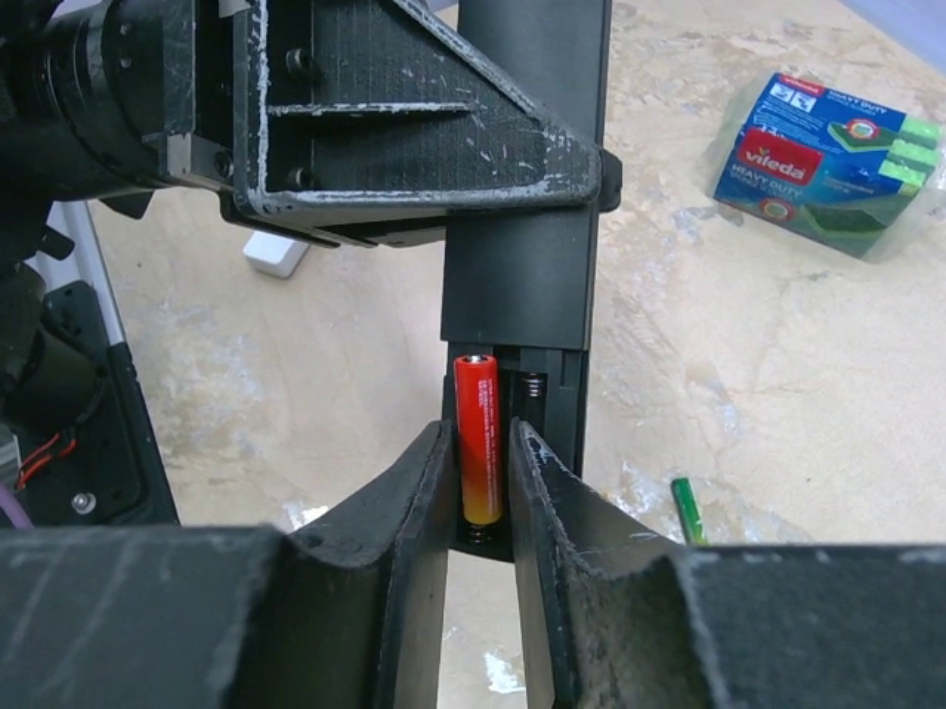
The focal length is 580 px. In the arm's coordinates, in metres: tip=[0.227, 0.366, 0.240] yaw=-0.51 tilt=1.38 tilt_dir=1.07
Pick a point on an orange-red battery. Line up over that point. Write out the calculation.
Orange-red battery: at (475, 370)
Going straight down, the gripper lands at: (479, 433)
Gap right in the image ≈ 0.001 m
Gap up in the image ≈ 0.007 m
Image right, in the arm's axes = (cos(yaw), sin(yaw)) = (cos(-0.51), sin(-0.51)) = (0.873, -0.488)
Image up, in the arm's axes = (-sin(yaw), cos(yaw)) = (0.488, 0.873)
Move = gap right × image right + gap up × image up = 0.001 × (0.873, -0.488) + 0.007 × (0.488, 0.873) = (0.004, 0.006) m
Target = tip + move = (0.227, 0.366) + (0.004, 0.006) = (0.231, 0.372) m
Distance to move = √(0.004² + 0.006²) = 0.007 m
Lined up already (within 0.02 m)? 0.007 < 0.02, so yes
